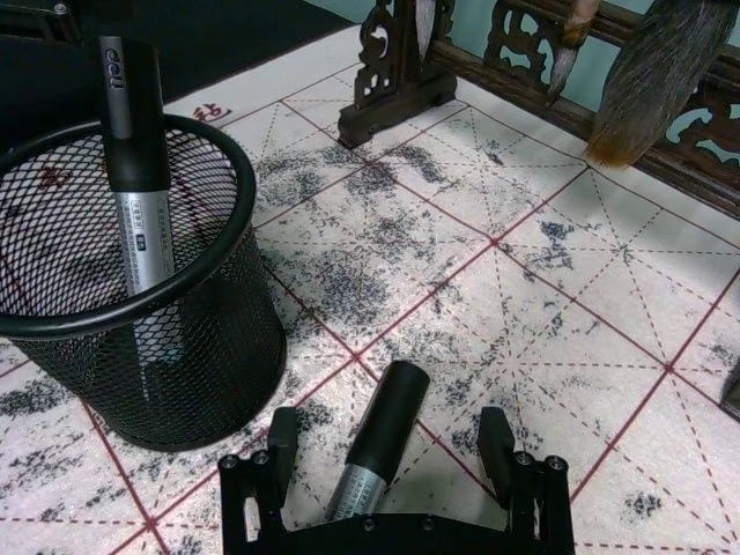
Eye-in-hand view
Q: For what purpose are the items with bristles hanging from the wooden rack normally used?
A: Calligraphy or ink painting.
Q: What distance is the spot at (376, 436) from the camera at?
A: Roughly 16.7 cm.
Q: From where this photo was taken, how far away is the marker @ (392, 405)?
A: The camera is 17.4 cm from the marker @ (392, 405).
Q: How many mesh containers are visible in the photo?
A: One mesh container.
Q: Who is nearer to the camera, the spot at (43, 294) or the spot at (219, 386)?
A: Closer: the spot at (219, 386)
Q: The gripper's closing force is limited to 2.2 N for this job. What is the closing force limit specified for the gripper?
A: The closing force limit is 2.2 N.
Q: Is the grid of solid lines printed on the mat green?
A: No, the solid lines are red.
